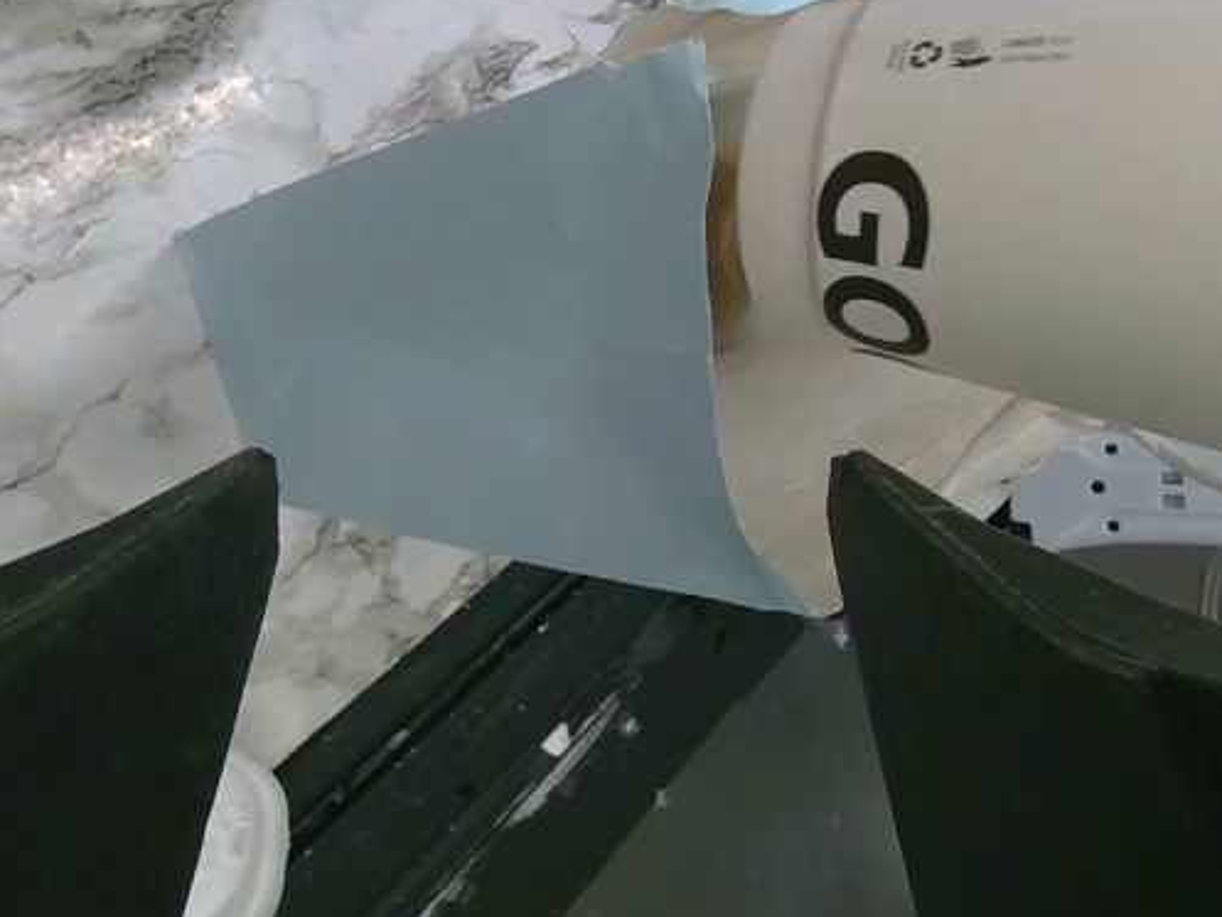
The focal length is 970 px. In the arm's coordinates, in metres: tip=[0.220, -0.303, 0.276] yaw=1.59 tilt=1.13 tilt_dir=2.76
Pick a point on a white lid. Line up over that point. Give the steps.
White lid: at (234, 893)
Where the gripper would land: (121, 465)
Offset right in the picture ≈ 0.041 m
Offset up in the picture ≈ -0.156 m
Picture right, in the arm's axes = (cos(yaw), sin(yaw)) = (cos(1.59), sin(1.59)) = (-0.019, 1.000)
Picture up, in the arm's axes = (-sin(yaw), cos(yaw)) = (-1.000, -0.019)
Move = offset right · picture right + offset up · picture up = 0.041 · (-0.019, 1.000) + (-0.156) · (-1.000, -0.019) = (0.155, 0.044) m
Goal = tip + move = (0.220, -0.303) + (0.155, 0.044) = (0.375, -0.259) m
Length of the move = √(0.155² + 0.044²) = 0.161 m
Lined up before the move (within 0.02 m)? 0.161 ≥ 0.02, so no
